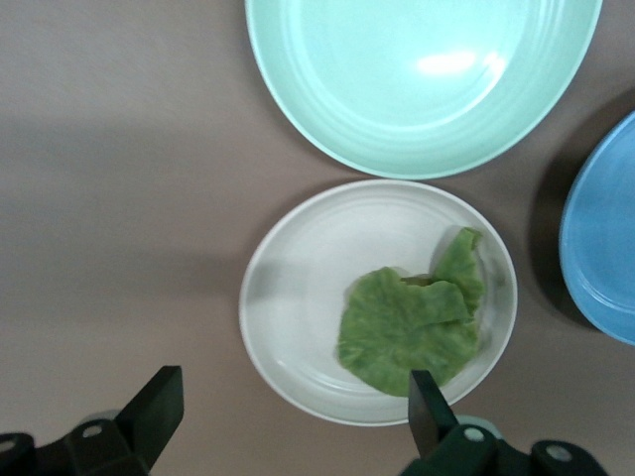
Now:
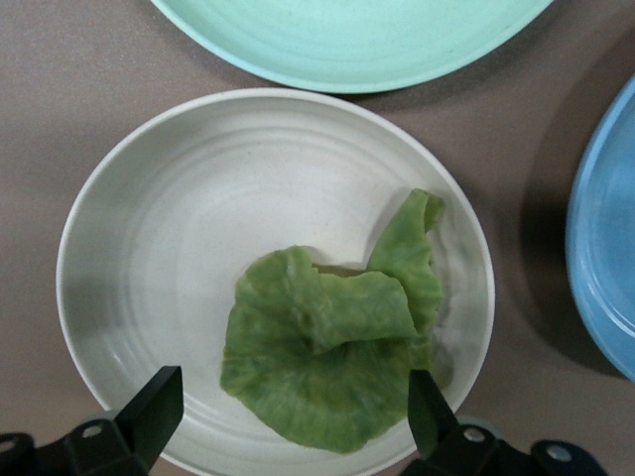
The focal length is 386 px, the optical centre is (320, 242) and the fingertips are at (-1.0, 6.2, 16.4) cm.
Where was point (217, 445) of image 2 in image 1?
[335, 401]
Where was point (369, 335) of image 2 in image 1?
[439, 320]
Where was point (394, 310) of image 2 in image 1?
[455, 303]
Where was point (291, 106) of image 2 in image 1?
[385, 187]
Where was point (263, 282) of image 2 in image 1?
[365, 292]
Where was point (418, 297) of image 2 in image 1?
[469, 294]
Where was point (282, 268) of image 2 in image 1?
[377, 282]
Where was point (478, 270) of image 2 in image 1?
[505, 274]
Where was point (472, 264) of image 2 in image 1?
[501, 270]
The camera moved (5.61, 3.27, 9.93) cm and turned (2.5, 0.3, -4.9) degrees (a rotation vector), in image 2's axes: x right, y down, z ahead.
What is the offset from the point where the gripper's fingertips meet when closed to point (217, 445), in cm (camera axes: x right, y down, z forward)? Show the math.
Same point in image 1: (335, 401)
Lens distortion: small
Without the rotation = (335, 401) rotated by (-2.5, -0.3, 4.9) degrees = (319, 422)
Disparity in x = 319 - 217 = 102 px
Pixels from centre = 319 - 320 = -1 px
Depth = (focal length · move right - pixels from centre · move ahead) / disparity = (386 · 5.61 - (-1) · 9.93) / 102 = (2165.46 - (-9.93)) / 102 = 2175.39 / 102 = 21.3 cm
Right of the camera ≈ -5.8 cm
Down from the camera ≈ 11.3 cm
From the fingertips = (right, down, depth) - fingertips = (-5.8, 11.3, 21.3) - (-1.0, 6.2, 16.4) = (-4.8, 5.1, 4.9) cm
If I closed now, would that point be between the fingertips? no
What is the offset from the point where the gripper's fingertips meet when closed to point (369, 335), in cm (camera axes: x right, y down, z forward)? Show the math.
Same point in image 1: (439, 320)
Lens distortion: small
Without the rotation = (439, 320) rotated by (-2.5, -0.3, 4.9) degrees = (430, 347)
Disparity in x = 430 - 369 = 61 px
Pixels from centre = 430 - 320 = 110 px
Depth = (focal length · move right - pixels from centre · move ahead) / disparity = (386 · 5.61 - 110 · 9.93) / 61 = (2165.46 - 1092.3) / 61 = 1073.16 / 61 = 17.6 cm
Right of the camera = (x - centre x) · depth / focal length = (369 - 320) · 17.6 / 386 = 2.2 cm
Down from the camera = (y - centre y) · depth / focal length = (335 - 242) · 17.6 / 386 = 4.2 cm
From the fingertips = (right, down, depth) - fingertips = (2.2, 4.2, 17.6) - (-1.0, 6.2, 16.4) = (3.2, -2.0, 1.2) cm
If I closed now, would that point be between the fingertips? maybe
